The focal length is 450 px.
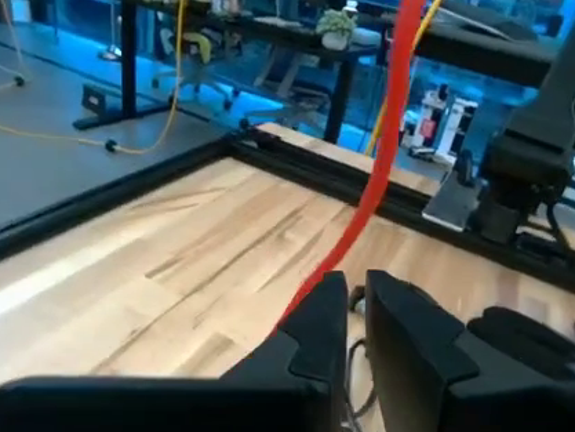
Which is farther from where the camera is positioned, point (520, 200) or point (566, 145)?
point (520, 200)

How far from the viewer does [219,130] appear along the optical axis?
2.941 meters

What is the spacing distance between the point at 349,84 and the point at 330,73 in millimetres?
691

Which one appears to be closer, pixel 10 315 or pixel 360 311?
pixel 10 315

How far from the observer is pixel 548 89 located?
1.533ft

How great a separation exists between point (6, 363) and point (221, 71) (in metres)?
3.220

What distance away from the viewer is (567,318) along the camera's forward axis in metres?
0.435

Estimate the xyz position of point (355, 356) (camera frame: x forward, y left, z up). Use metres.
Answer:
(0.346, -0.053, -0.110)

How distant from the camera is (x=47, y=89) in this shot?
9.996 ft

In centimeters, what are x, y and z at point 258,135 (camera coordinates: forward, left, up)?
(66.1, 4.2, 11.8)

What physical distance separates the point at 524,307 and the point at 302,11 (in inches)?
102.69

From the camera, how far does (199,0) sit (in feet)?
6.530

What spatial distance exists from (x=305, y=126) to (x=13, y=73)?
211.5cm

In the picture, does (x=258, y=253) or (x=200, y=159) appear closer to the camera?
(x=258, y=253)

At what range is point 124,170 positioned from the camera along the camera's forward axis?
7.382 ft

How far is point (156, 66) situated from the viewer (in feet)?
11.917

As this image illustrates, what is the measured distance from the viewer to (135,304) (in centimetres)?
35.6
